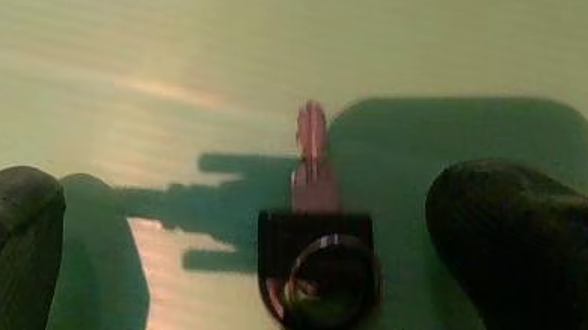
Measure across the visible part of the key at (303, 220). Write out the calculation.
Real size ≈ 1.7 cm
Opposite edges: (258, 228), (360, 212)
Apparent size = √((360 - 258)² + (228 - 212)²) = 103 px
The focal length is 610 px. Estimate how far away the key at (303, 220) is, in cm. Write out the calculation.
Distance from the camera = focal length · real size / apparent size = 610 · 1.7 / 103 = 10.1 cm
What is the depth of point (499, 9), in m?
0.121
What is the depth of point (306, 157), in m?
0.111
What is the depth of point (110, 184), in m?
0.115
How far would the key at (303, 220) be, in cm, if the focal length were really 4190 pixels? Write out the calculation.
Distance from the camera = focal length · real size / apparent size = 4190 · 1.7 / 103 = 69.2 cm
